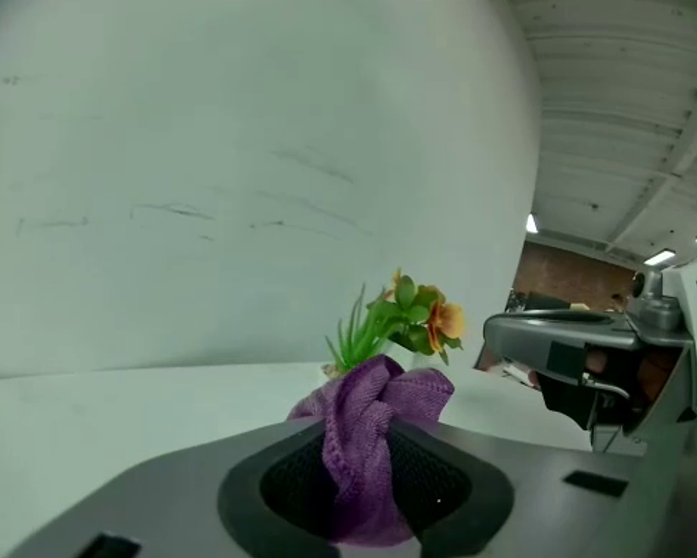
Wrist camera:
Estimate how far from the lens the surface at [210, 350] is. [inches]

About 9.3in.

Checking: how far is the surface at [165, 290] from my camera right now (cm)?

About 19.7cm.

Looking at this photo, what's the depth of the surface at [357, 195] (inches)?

About 13.0in.

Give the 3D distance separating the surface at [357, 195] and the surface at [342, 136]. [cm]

About 8.9cm.

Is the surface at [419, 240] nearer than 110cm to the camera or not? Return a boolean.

True

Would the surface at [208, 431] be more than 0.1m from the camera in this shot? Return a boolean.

True

